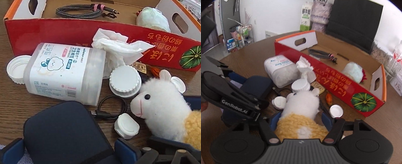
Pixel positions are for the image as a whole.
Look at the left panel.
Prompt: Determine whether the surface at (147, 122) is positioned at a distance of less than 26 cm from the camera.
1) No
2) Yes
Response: 2)

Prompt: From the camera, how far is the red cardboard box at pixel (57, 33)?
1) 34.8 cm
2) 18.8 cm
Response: 2)

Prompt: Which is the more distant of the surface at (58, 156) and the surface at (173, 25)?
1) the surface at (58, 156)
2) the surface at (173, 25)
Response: 2)

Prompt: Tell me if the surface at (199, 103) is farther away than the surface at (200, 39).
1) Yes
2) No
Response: 2)

